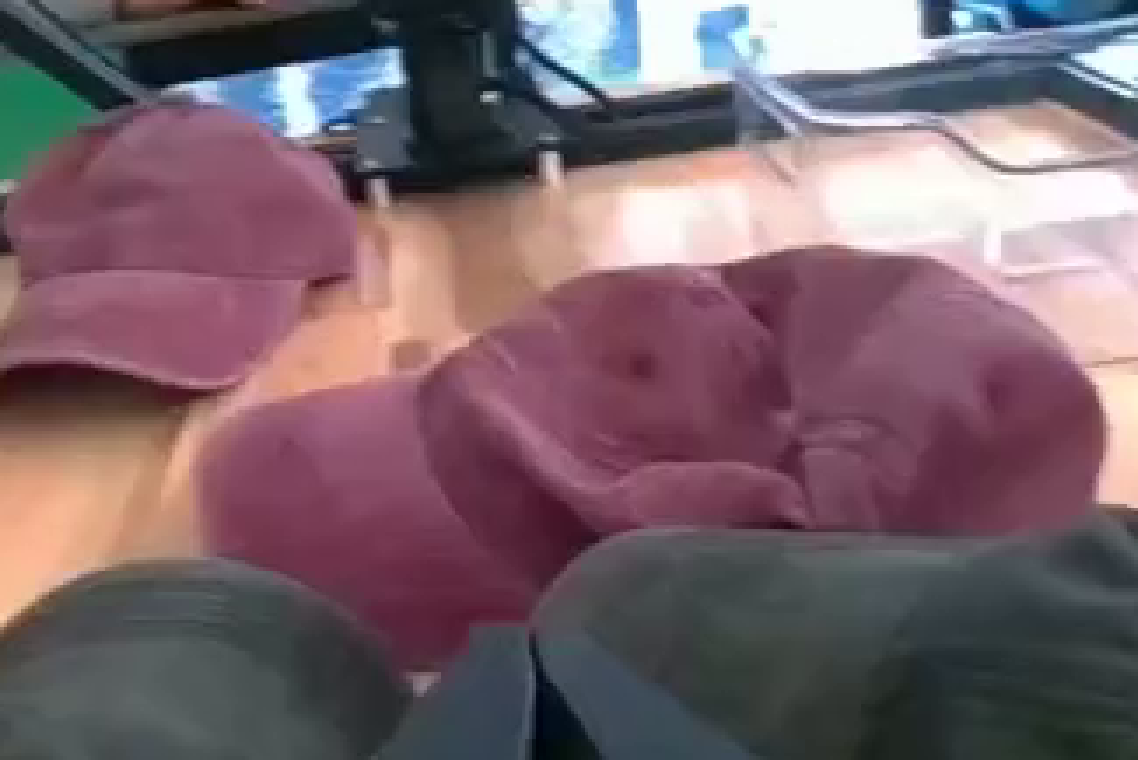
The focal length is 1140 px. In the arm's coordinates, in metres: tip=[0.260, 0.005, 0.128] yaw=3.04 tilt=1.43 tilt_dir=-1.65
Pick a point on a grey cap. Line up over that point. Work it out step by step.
Grey cap: pixel (1045, 684)
Spot straight below the gripper: below the image
Gap right in the image: about 0.081 m
Gap up in the image: about 0.057 m
Image right, in the arm's axes = (cos(yaw), sin(yaw)) = (cos(3.04), sin(3.04)) = (-0.995, 0.101)
Image up, in the arm's axes = (-sin(yaw), cos(yaw)) = (-0.101, -0.995)
Move = gap right * image right + gap up * image up = 0.081 * (-0.995, 0.101) + 0.057 * (-0.101, -0.995) = (-0.086, -0.049) m
Goal = tip + move = (0.260, 0.005) + (-0.086, -0.049) = (0.174, -0.044) m
Length of the move = sqrt((-0.086)^2 + (-0.049)^2) = 0.099 m
Lined up before the move (within 0.02 m)? 0.099 >= 0.02, so no
